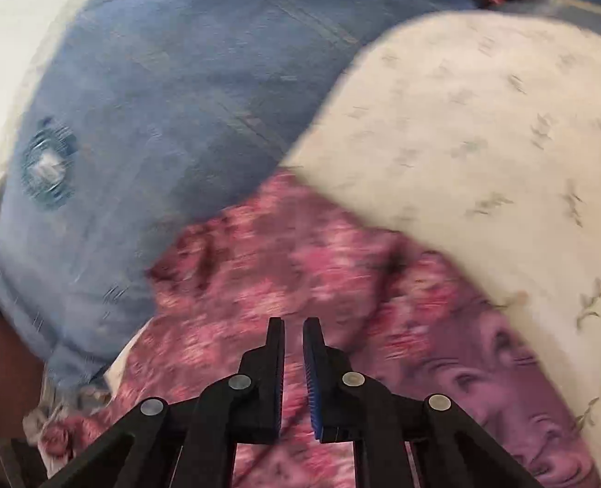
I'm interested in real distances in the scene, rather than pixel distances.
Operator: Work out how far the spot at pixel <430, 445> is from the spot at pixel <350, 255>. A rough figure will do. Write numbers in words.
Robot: One hundred forty-four millimetres
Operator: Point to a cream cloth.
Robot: <489, 120>
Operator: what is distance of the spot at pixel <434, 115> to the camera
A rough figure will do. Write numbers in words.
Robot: One hundred ninety-one millimetres
